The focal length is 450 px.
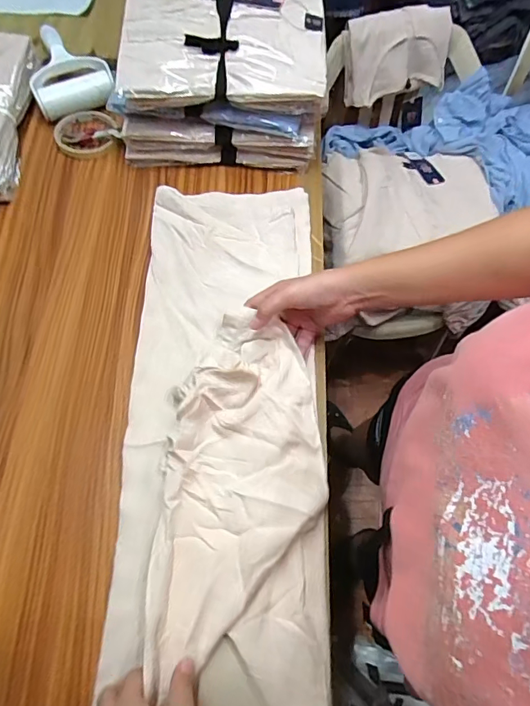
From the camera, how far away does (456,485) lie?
0.844 ft

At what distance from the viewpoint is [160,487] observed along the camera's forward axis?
45.3 cm

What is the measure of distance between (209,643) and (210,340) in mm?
300

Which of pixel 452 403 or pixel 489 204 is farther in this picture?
pixel 489 204

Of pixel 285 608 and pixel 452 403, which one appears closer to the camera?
pixel 452 403

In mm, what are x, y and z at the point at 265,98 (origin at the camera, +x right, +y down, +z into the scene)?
(0, -311, 554)

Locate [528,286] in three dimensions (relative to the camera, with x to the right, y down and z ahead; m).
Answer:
(0.231, -0.059, 0.393)

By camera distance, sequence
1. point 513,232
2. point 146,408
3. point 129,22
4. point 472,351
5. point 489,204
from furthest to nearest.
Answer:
1. point 489,204
2. point 129,22
3. point 146,408
4. point 513,232
5. point 472,351

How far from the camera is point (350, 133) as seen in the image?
104.0 cm

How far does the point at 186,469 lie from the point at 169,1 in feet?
1.91

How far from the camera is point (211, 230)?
1.895ft

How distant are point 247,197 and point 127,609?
504 millimetres

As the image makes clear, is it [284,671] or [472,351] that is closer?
[472,351]

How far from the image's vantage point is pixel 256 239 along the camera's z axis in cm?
59.2

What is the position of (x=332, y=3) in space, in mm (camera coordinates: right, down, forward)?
(196, -1014, 1317)

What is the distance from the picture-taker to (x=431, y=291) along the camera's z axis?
431mm

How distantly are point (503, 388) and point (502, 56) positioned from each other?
181.8 centimetres

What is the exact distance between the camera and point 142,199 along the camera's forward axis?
24.56 inches

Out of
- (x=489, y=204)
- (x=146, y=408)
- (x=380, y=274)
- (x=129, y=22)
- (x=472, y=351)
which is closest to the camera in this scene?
(x=472, y=351)

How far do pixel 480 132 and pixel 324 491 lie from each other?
3.103ft

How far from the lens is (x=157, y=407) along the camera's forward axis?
494mm

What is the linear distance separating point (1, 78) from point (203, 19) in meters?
0.29

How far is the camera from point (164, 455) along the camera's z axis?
44.6 cm
